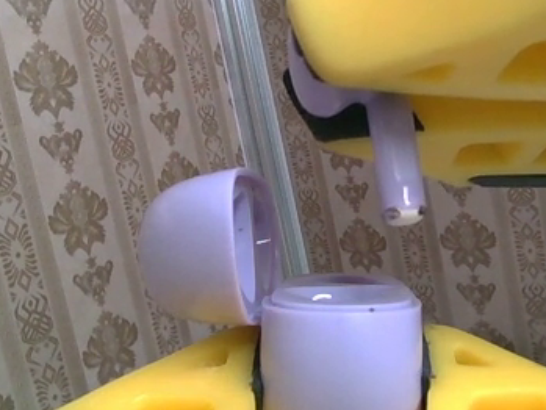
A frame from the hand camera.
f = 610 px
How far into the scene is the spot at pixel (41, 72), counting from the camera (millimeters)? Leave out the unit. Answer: 585
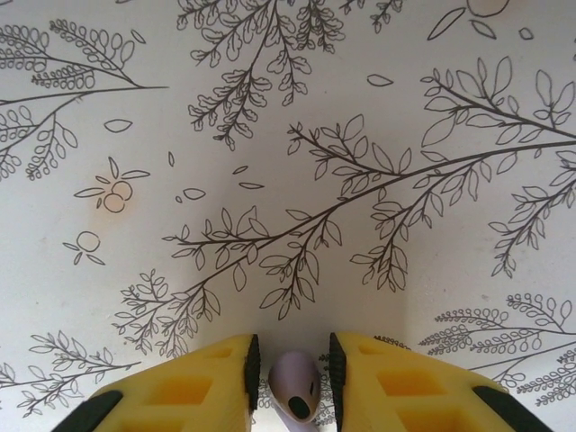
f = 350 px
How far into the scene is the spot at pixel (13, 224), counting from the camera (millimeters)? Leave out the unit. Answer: 89
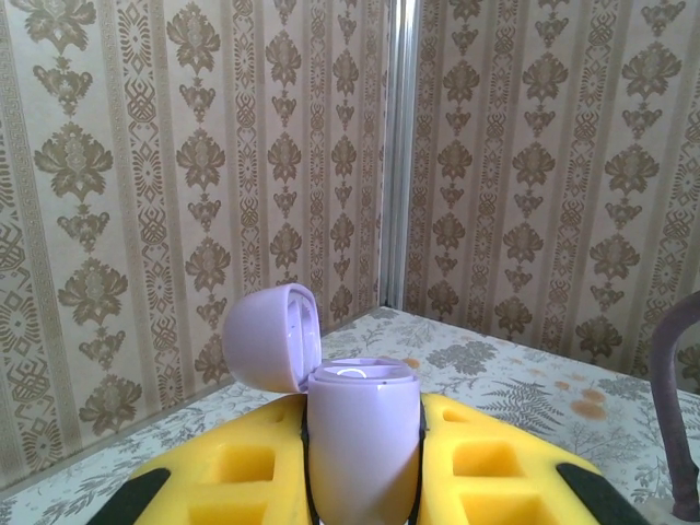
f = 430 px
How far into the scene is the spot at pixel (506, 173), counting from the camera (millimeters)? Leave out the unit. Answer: 736
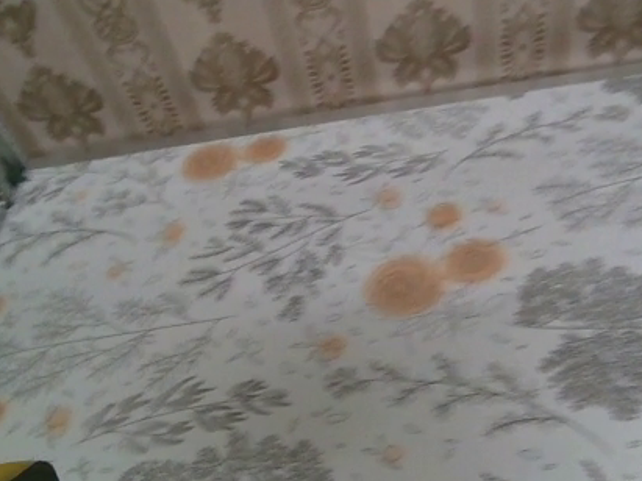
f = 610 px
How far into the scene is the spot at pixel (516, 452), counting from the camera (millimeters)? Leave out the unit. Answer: 256
